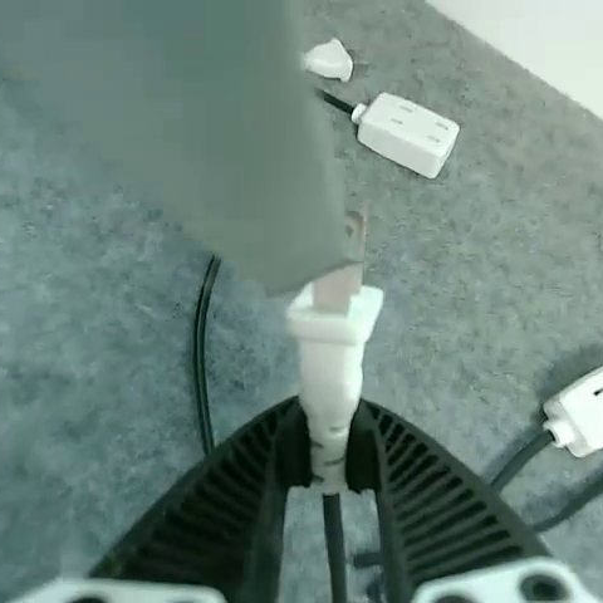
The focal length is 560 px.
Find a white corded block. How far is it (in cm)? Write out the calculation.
Pixel: (398, 128)
Edges: (354, 109), (450, 154)
Apparent size = sqrt((450 - 354)**2 + (154 - 109)**2) = 106 px
True size ~ 5.7 cm
Depth = focal length * true size / apparent size = 560 * 5.7 / 106 = 30.1 cm
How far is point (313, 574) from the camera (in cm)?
20.1
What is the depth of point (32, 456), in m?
0.196
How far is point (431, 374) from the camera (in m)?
0.249
